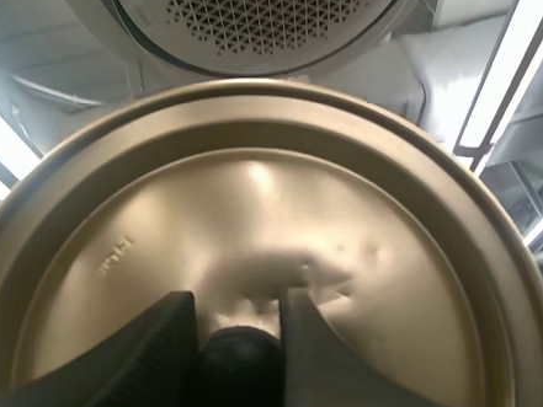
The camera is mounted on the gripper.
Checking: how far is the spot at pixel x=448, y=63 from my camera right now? 2.1 m
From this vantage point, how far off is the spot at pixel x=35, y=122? 2.0 m
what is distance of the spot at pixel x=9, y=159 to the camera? 1.6 m
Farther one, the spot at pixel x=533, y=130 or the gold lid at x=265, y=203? the spot at pixel x=533, y=130
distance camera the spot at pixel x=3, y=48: 2.6 m
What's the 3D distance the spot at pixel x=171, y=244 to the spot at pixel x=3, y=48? 2.9 m
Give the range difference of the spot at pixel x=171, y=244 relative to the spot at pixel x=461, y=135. -2.1 m
